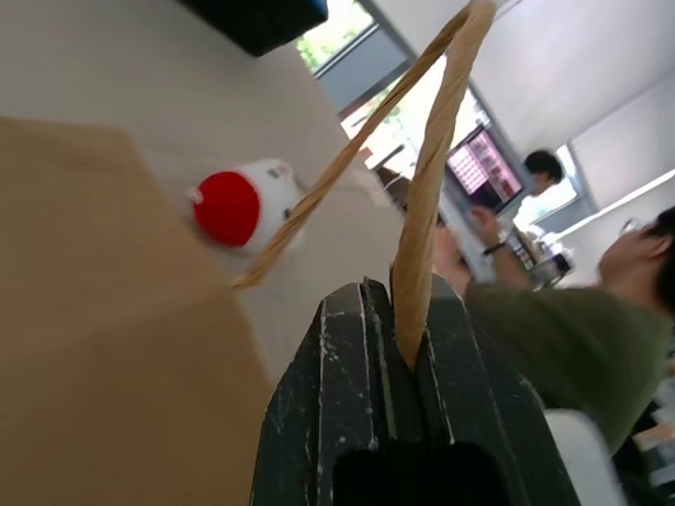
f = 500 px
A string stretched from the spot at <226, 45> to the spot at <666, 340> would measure 86.2 cm.
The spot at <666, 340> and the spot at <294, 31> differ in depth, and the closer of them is the spot at <294, 31>.
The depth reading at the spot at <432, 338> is 6.5 cm.
